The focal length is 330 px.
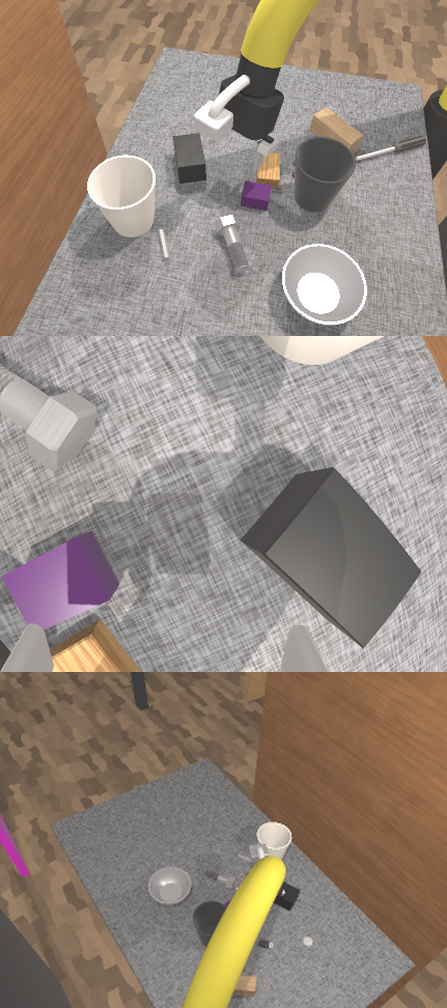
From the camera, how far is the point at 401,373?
179 millimetres

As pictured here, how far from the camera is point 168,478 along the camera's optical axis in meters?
0.158

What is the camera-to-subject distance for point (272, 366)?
0.166m

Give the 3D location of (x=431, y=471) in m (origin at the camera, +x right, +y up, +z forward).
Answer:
(0.132, 0.021, 0.182)

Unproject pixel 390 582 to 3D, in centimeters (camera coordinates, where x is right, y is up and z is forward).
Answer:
(7.4, -3.3, 13.1)

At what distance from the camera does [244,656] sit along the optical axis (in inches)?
6.52

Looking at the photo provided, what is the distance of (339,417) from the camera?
172 mm

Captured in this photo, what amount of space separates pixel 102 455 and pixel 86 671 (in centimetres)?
10.5

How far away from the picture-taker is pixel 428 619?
185mm

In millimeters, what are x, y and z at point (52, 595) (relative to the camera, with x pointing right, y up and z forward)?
(-73, -39, 125)

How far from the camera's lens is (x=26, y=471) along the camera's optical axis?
0.483 feet

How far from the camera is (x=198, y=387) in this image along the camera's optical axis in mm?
160

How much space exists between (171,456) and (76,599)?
0.264ft

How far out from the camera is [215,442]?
16.2 centimetres
